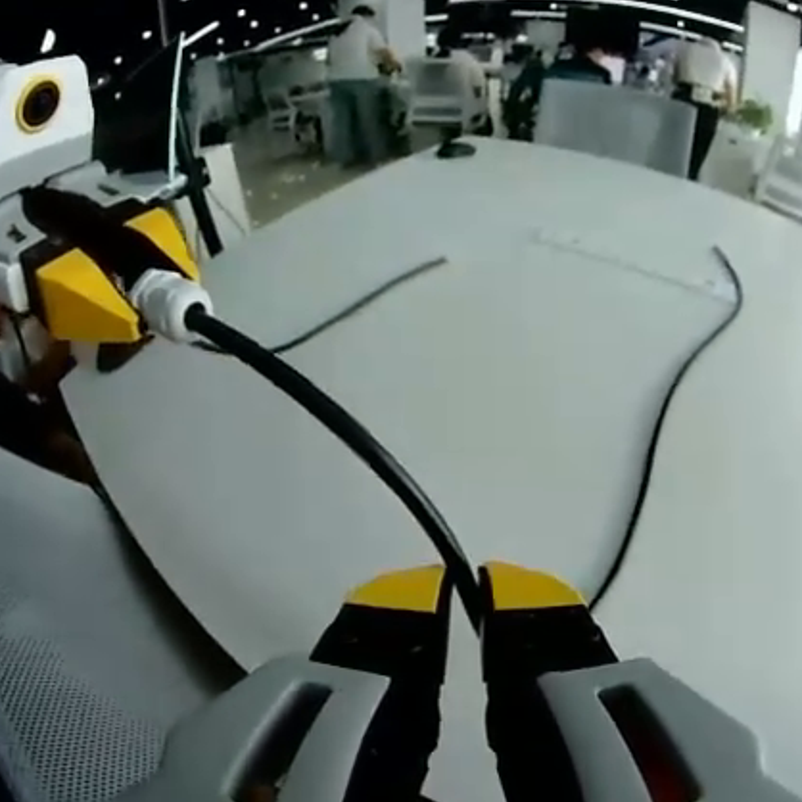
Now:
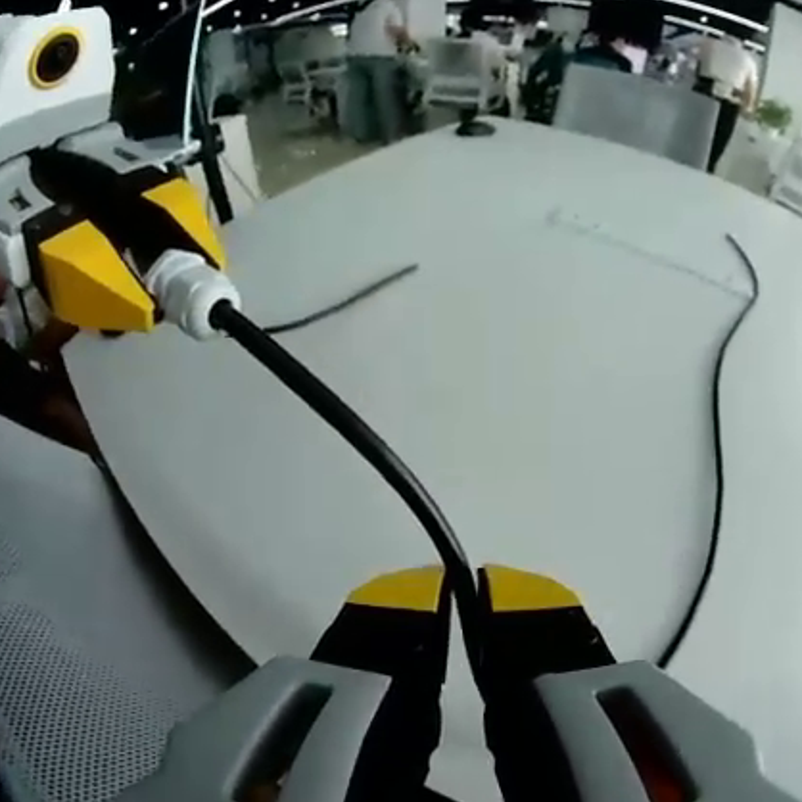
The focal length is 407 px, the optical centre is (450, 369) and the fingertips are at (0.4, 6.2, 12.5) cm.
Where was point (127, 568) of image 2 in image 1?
[128, 593]
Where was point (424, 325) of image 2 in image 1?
[411, 342]
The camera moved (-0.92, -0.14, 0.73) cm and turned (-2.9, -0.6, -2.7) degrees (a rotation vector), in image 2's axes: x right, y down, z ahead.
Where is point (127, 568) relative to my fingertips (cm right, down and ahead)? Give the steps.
In image 1: (128, 593)
Lens distortion: too large to triangulate
Estimated depth ≈ 19.9 cm
Right of the camera ≈ -23.6 cm
Down from the camera ≈ 14.6 cm
Offset = (right, down, depth) - fingertips = (-23.6, 14.6, 19.9) - (0.4, 6.2, 12.5) = (-24.0, 8.4, 7.4) cm
Between the fingers? no
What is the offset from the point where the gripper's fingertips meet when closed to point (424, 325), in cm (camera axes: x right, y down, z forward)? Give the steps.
In image 1: (411, 342)
Lens distortion: small
Corrected for the turn = (411, 342) rotated by (2.9, 0.6, 2.7) degrees = (417, 320)
Parallax in x = 417 - 424 = -7 px, too small to triangulate
Estimated depth ≈ 36.9 cm
Right of the camera = (x - centre x) · depth / focal length = (424 - 450) · 36.9 / 407 = -2.4 cm
Down from the camera = (y - centre y) · depth / focal length = (325 - 369) · 36.9 / 407 = -4.0 cm
Offset = (right, down, depth) - fingertips = (-2.4, -4.0, 36.9) - (0.4, 6.2, 12.5) = (-2.8, -10.2, 24.4) cm
Between the fingers? no
